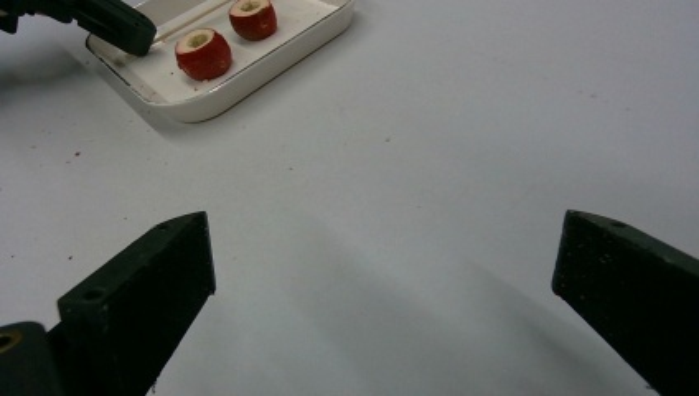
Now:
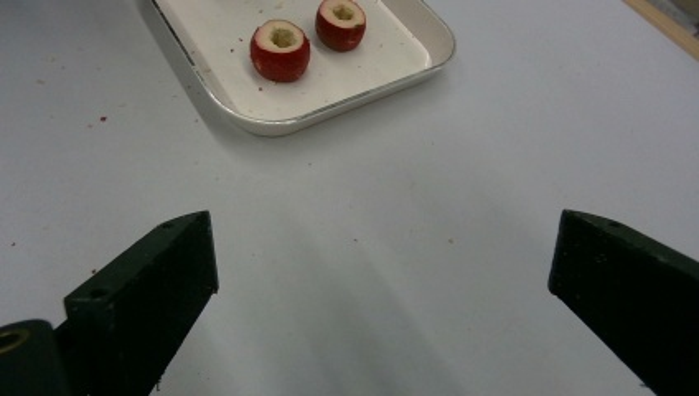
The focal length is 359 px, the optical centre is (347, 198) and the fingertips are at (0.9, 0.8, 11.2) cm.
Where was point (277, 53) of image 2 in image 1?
[193, 52]
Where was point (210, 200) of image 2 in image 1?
[161, 181]
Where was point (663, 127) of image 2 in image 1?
out of view
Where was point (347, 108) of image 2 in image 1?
[268, 69]
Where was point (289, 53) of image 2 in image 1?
[202, 48]
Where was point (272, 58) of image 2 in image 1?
[192, 58]
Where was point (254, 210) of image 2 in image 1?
[198, 176]
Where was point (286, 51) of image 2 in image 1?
[199, 48]
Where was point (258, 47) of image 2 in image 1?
[178, 54]
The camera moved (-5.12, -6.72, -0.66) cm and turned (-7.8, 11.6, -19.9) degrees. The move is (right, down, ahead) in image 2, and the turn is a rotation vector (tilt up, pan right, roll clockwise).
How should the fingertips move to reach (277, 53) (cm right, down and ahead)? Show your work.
In image 1: (193, 52)
Lens distortion: small
With the camera's turn undone = (193, 52) rotated by (7.8, -11.6, 19.9) degrees = (164, -96)
Shift in y = -96 − 53 = -149 px
Pixels from centre = -96 − 198 = -294 px
Depth = (focal length × move down − pixels from centre × move ahead) / shift = (359 × (-6.72) − (-294) × (-0.66)) / (-149) = (-2412.48 − 194.04) / (-149) = -2606.52 / (-149) = 17.5 cm
Right of the camera = (x − centre x) × depth / focal length = (277 − 347) × 17.5 / 359 = -3.4 cm
Down from the camera = (y − centre y) × depth / focal length = (53 − 198) × 17.5 / 359 = -7.1 cm
Offset = (right, down, depth) − fingertips = (-3.4, -7.1, 17.5) − (0.9, 0.8, 11.2) = (-4.3, -7.9, 6.3) cm
Between the fingers? no
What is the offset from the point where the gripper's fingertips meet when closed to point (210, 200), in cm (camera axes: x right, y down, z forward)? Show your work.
In image 1: (161, 181)
Lens distortion: small
With the camera's turn undone = (161, 181) rotated by (7.8, -11.6, 19.9) degrees = (80, 39)
Shift in y = 39 − 200 = -161 px
Pixels from centre = 39 − 198 = -159 px
Depth = (focal length × move down − pixels from centre × move ahead) / shift = (359 × (-6.72) − (-159) × (-0.66)) / (-161) = (-2412.48 − 104.94) / (-161) = -2517.42 / (-161) = 15.6 cm
Right of the camera = (x − centre x) × depth / focal length = (210 − 347) × 15.6 / 359 = -6.0 cm
Down from the camera = (y − centre y) × depth / focal length = (200 − 198) × 15.6 / 359 = 0.1 cm
Offset = (right, down, depth) − fingertips = (-6.0, 0.1, 15.6) − (0.9, 0.8, 11.2) = (-6.9, -0.7, 4.4) cm
Between the fingers? no
